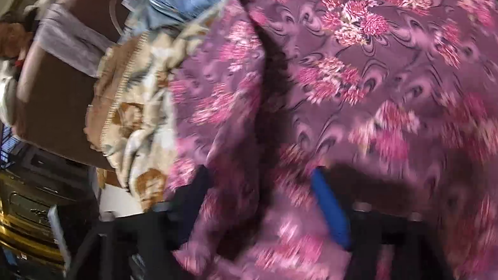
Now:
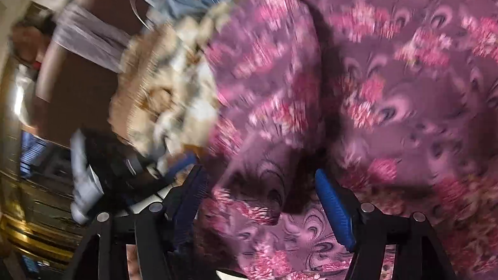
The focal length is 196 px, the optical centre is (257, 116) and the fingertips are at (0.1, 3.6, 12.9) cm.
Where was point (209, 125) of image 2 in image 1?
[172, 157]
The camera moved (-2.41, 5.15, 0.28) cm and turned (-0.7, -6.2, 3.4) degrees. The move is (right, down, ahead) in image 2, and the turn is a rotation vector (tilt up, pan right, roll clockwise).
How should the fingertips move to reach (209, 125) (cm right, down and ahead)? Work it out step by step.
Same point in image 1: (172, 157)
Lens distortion: too large to triangulate
Estimated depth ≈ 29.6 cm
Right of the camera ≈ -7.5 cm
Down from the camera ≈ 1.3 cm
Offset = (right, down, depth) - fingertips = (-7.5, 1.3, 29.6) - (0.1, 3.6, 12.9) = (-7.6, -2.3, 16.7) cm
Would the fingertips close on that exact spot? no
